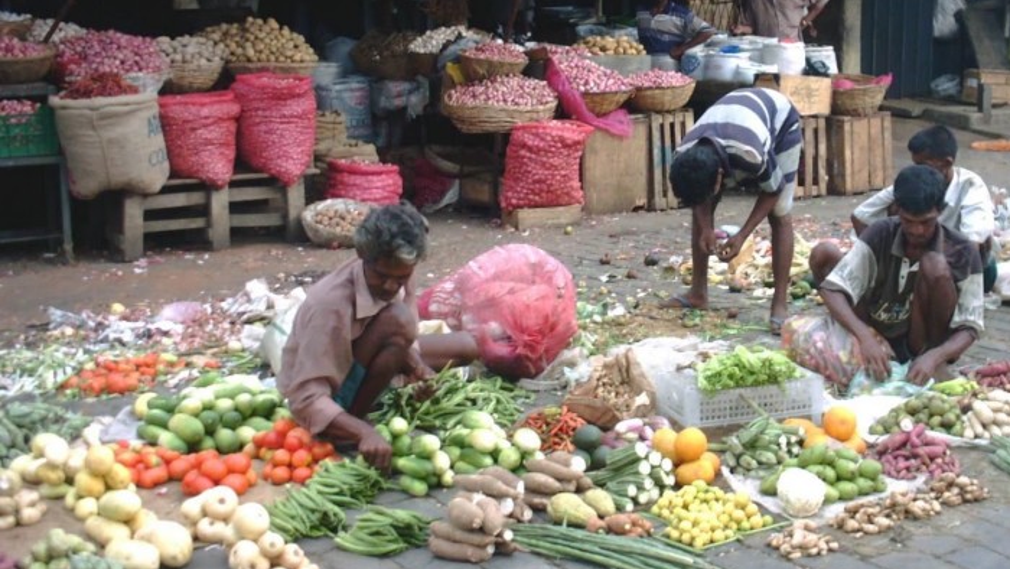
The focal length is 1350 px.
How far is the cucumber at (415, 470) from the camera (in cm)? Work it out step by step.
Edge pixels: (392, 461), (434, 472)
True span ~ 15.5 cm
Span in pixels = sqrt((434 - 392)**2 + (472 - 461)**2) = 43 px
Depth = focal length * true span / span in pixels = 1350 * 15.5 / 43 = 486.6 cm
